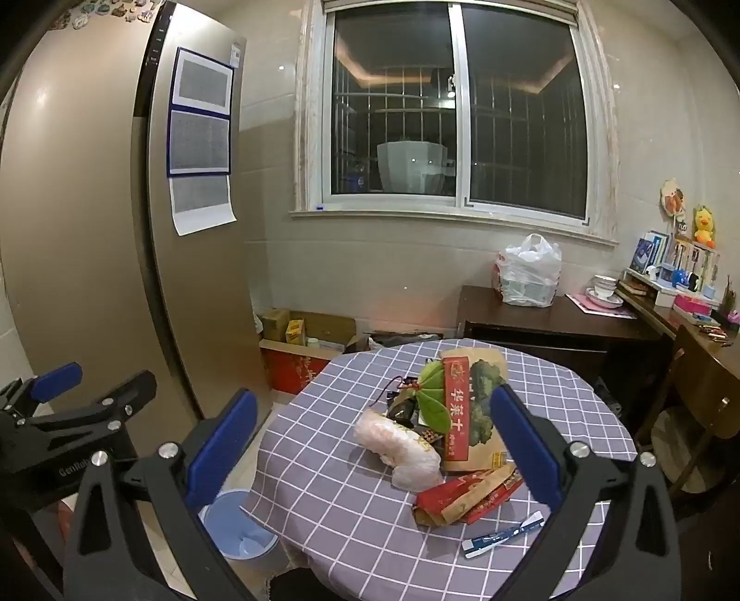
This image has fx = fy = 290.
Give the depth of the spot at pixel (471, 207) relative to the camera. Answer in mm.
roughly 1180 mm
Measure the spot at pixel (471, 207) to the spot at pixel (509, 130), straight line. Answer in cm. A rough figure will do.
roughly 44 cm
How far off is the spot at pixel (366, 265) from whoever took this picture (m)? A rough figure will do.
roughly 1.32 m
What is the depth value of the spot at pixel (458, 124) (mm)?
roughly 1051 mm
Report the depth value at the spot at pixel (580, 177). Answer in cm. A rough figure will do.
roughly 98 cm
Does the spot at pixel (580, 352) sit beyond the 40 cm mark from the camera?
yes
